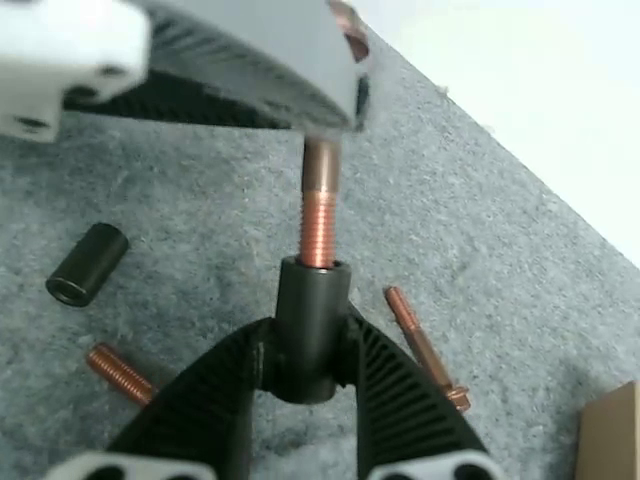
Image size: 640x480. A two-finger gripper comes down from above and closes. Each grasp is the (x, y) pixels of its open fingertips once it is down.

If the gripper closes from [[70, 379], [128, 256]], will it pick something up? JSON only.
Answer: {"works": false, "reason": "finger_hits_object"}

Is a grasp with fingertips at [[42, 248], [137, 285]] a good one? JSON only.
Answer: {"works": true}

